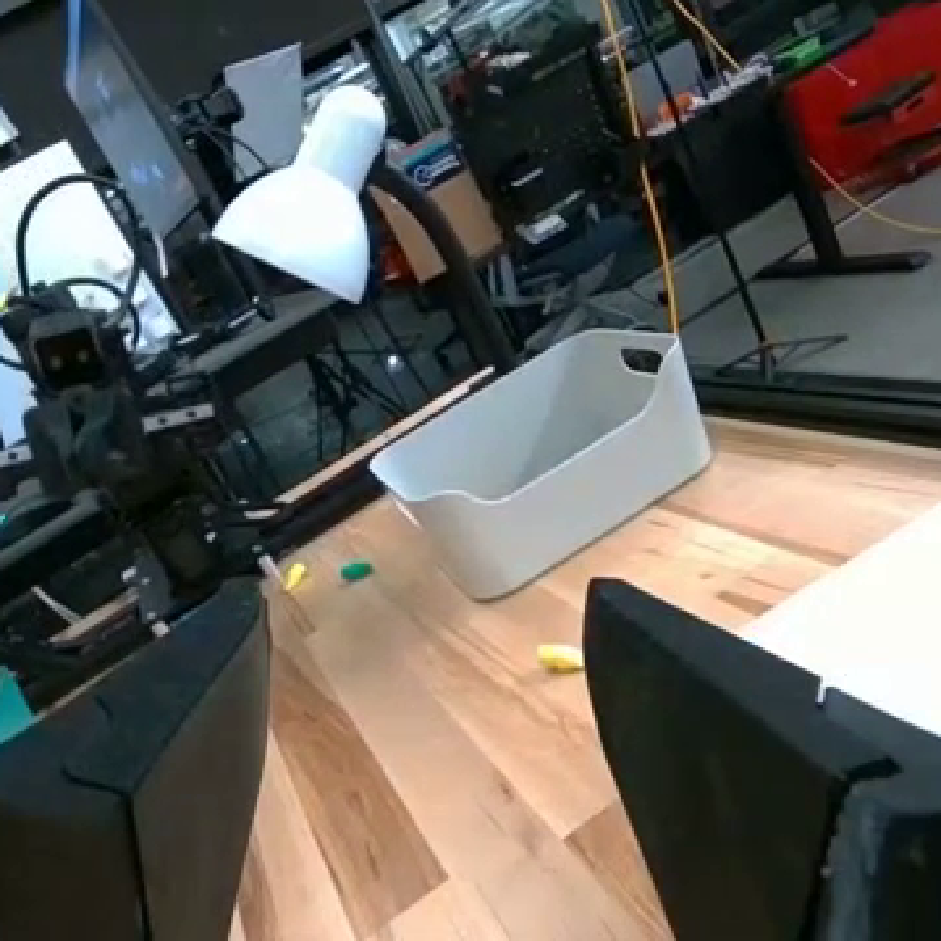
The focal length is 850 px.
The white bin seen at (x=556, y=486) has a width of 181 millimeters.
